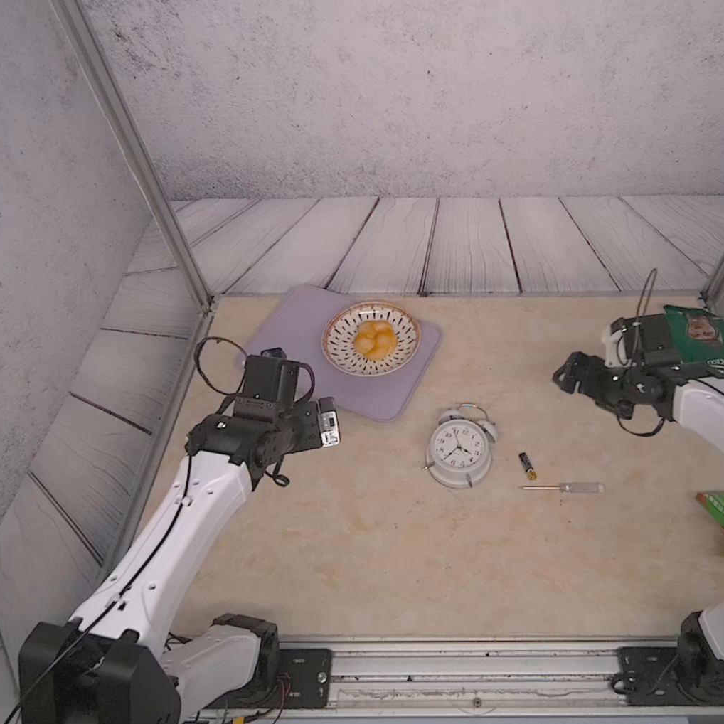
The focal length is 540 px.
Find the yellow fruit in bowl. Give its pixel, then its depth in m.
(377, 340), 1.106 m
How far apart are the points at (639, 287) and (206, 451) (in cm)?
104.5
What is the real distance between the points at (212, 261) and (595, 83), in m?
0.859
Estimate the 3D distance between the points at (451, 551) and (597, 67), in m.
0.831
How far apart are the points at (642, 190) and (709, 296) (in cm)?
35.8
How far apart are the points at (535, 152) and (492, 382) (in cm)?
45.0
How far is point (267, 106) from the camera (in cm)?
94.0
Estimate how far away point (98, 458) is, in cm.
85.5
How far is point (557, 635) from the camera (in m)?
0.788
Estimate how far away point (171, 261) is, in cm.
114.7
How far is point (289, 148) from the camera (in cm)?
100.0
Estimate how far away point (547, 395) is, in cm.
106.7
